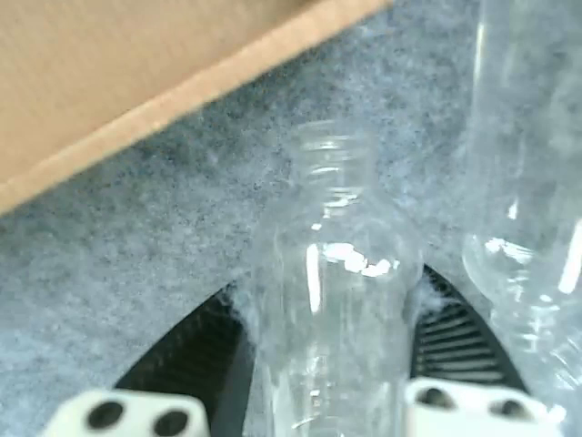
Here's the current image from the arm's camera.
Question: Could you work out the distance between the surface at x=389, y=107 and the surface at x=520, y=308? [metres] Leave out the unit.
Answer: 0.091

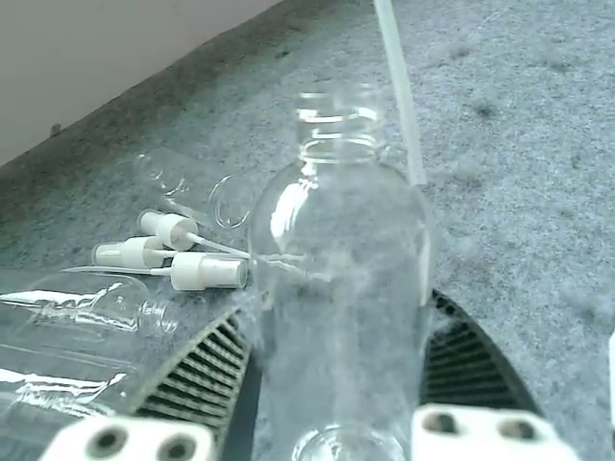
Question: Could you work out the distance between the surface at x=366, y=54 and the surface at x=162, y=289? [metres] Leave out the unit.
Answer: 0.328

